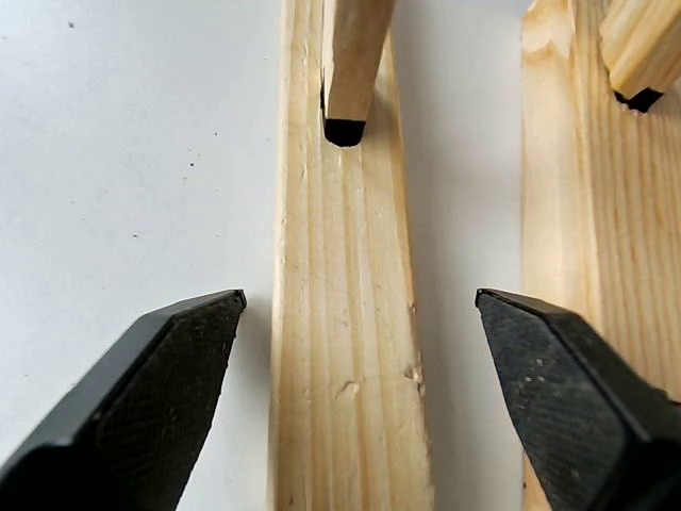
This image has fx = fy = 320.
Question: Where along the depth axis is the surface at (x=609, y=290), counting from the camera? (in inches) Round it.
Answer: 4 in

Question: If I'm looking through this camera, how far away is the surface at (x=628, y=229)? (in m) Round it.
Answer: 0.11 m

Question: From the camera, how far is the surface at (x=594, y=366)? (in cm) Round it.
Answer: 6 cm

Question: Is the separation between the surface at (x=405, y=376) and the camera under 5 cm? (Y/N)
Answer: N

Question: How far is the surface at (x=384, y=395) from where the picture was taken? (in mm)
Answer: 88 mm

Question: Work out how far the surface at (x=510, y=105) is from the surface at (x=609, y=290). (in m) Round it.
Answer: 0.09 m

